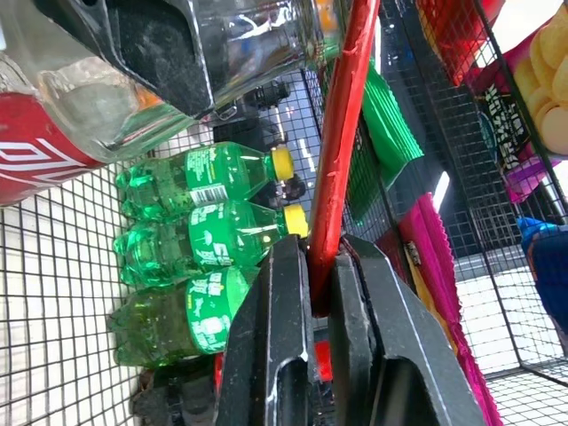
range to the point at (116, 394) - 25.7 cm.
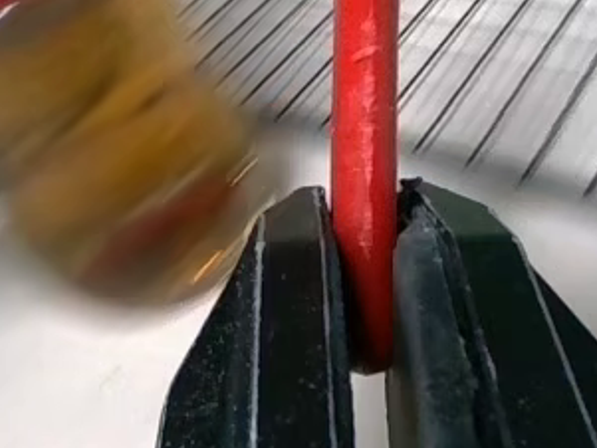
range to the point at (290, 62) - 21.8 cm.
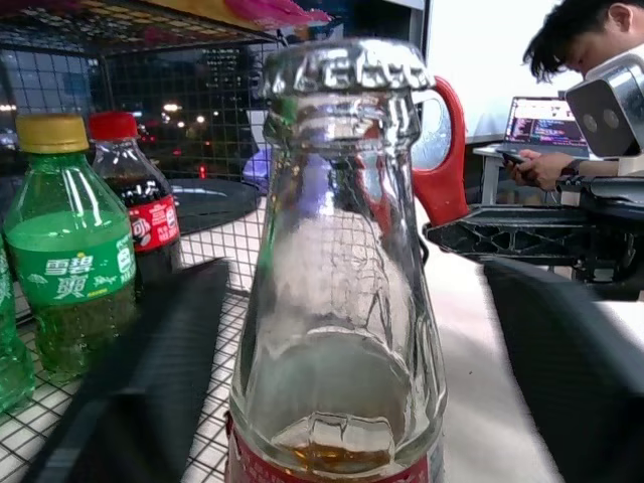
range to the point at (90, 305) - 22.2 cm.
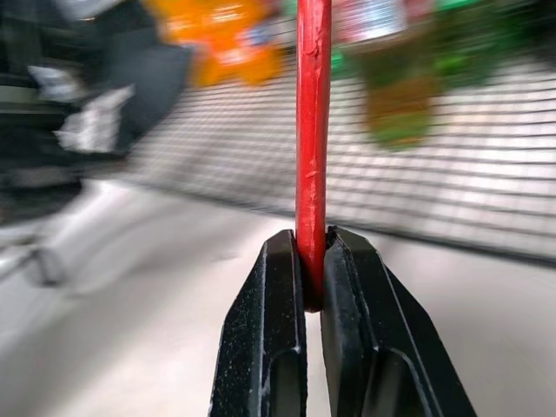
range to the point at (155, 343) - 19.7 cm.
